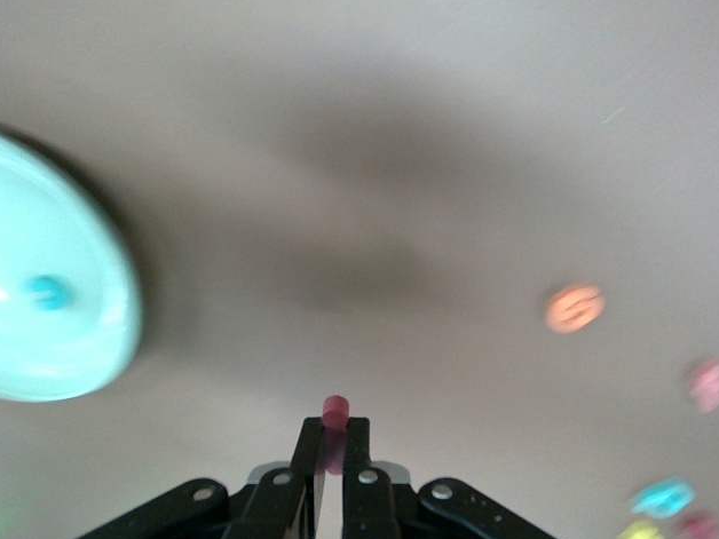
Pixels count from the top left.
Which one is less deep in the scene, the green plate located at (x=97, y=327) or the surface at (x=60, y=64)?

the surface at (x=60, y=64)

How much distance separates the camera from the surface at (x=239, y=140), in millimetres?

245 millimetres

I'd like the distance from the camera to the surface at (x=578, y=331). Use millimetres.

277 millimetres

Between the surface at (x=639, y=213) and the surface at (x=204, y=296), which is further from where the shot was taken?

the surface at (x=204, y=296)

